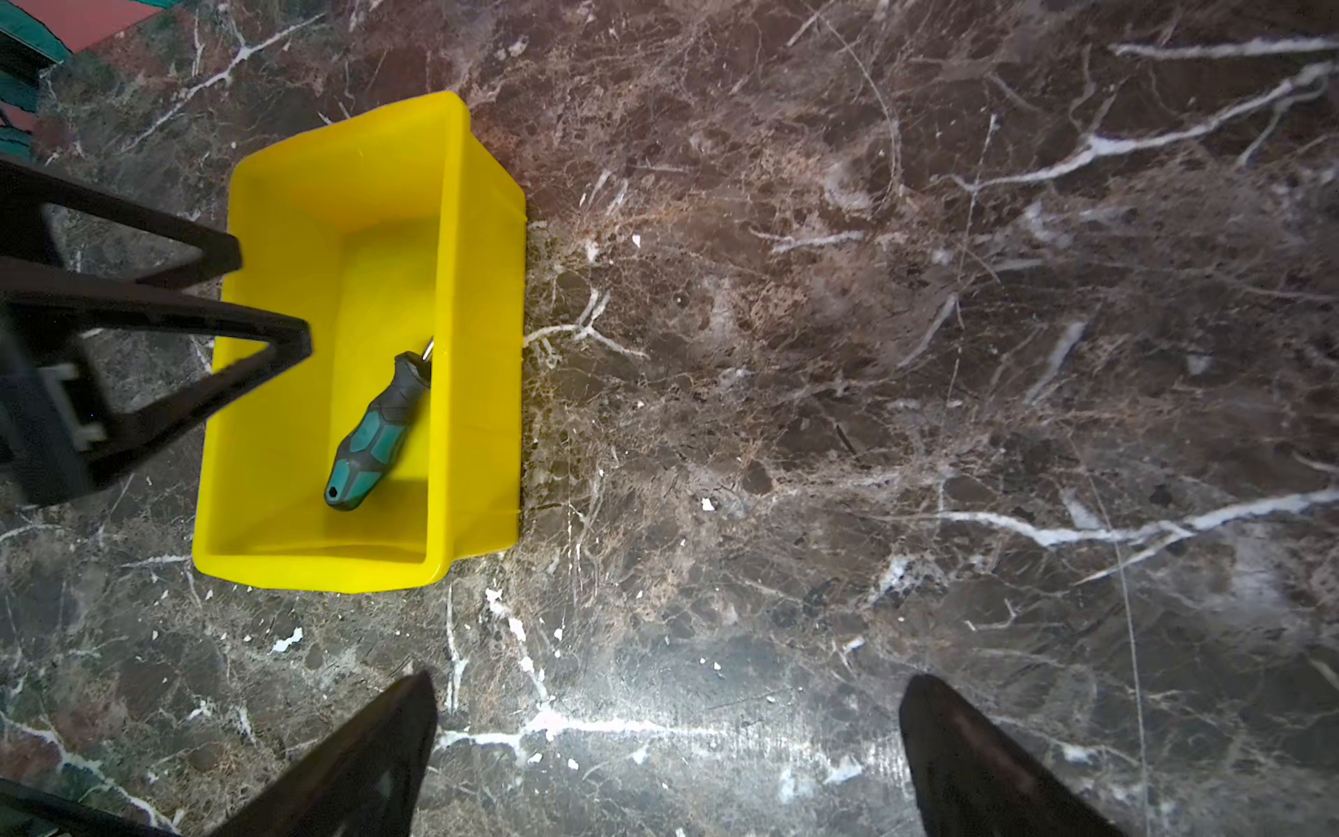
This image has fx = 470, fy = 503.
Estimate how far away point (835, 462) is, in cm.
24.0
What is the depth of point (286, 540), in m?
0.293
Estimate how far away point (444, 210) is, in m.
0.232
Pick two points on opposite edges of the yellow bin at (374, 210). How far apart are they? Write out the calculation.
Physical size ~ 23.7 cm
Edge pixels: (354, 591), (369, 112)
Size in pixels = sqrt((369 - 354)**2 + (591 - 112)**2) = 479 px
